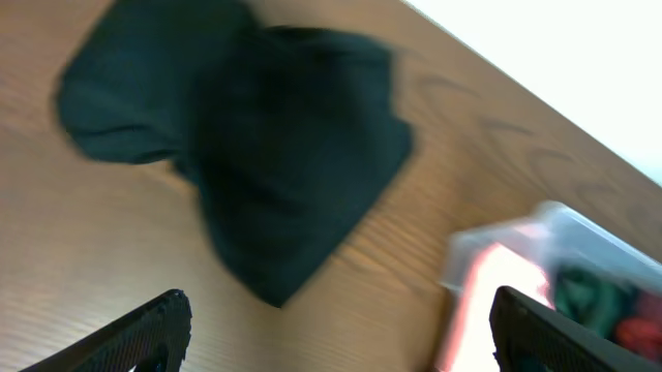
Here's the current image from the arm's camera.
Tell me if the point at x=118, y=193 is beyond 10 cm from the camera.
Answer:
yep
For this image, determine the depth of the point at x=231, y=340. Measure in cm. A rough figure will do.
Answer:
roughly 30 cm
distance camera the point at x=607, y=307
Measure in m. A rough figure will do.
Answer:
roughly 0.34 m
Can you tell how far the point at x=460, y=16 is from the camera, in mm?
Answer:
roughly 433 mm
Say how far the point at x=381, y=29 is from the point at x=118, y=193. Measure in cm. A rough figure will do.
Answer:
roughly 35 cm
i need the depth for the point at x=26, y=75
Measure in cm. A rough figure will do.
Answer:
roughly 27 cm
